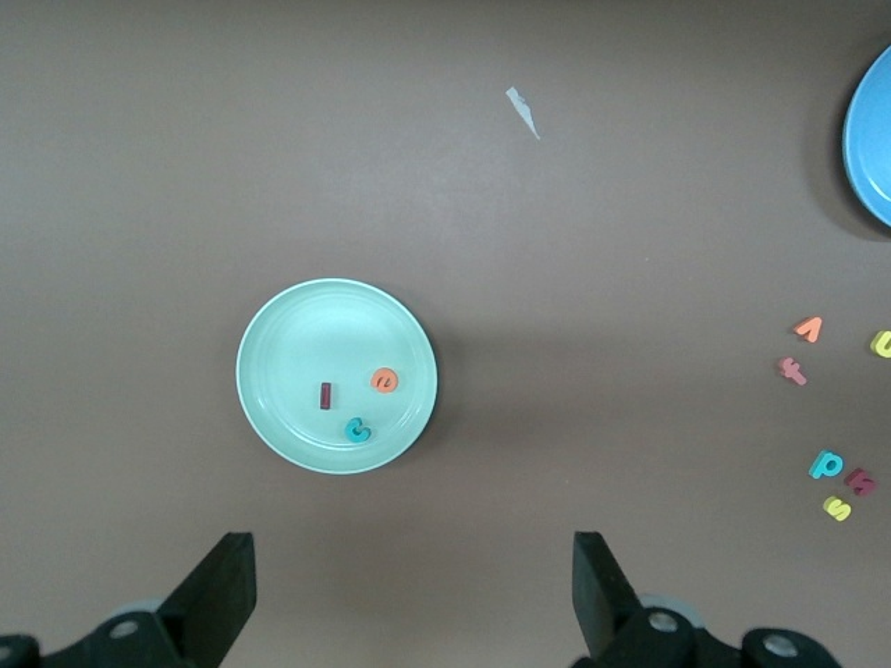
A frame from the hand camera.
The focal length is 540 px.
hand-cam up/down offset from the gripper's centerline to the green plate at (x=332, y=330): 3.8 centimeters up
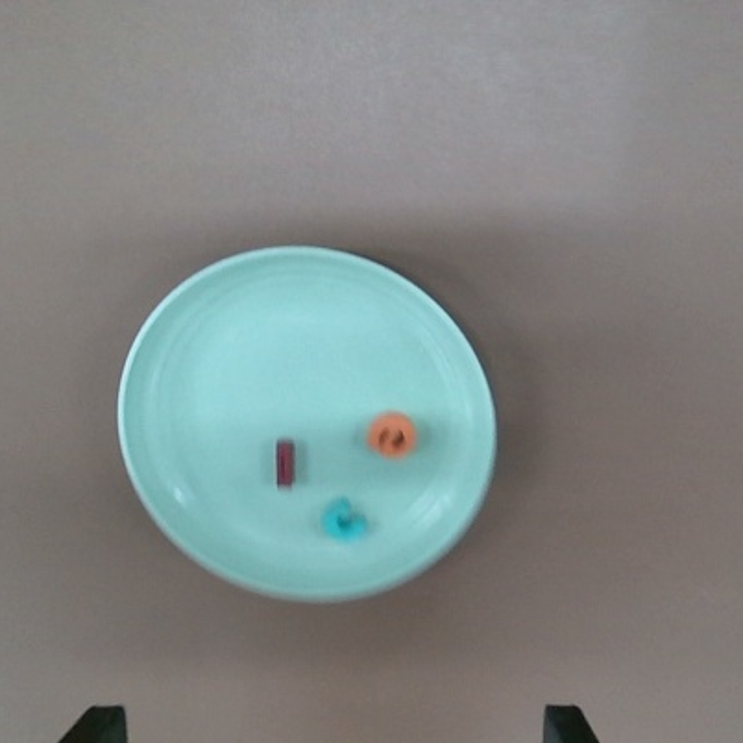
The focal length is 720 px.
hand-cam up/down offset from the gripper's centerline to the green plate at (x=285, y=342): 10.0 centimeters up
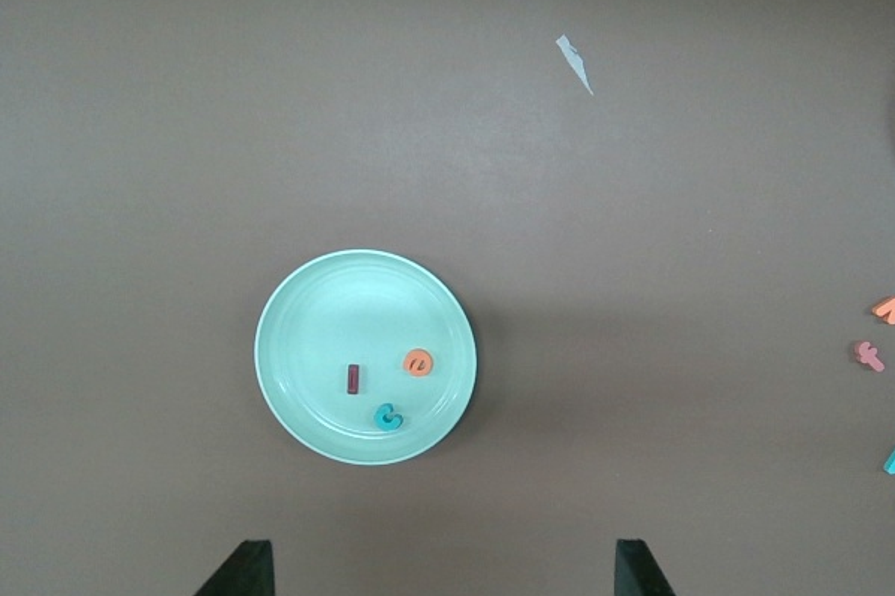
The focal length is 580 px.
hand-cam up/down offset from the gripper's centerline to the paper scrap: 26.7 centimeters up
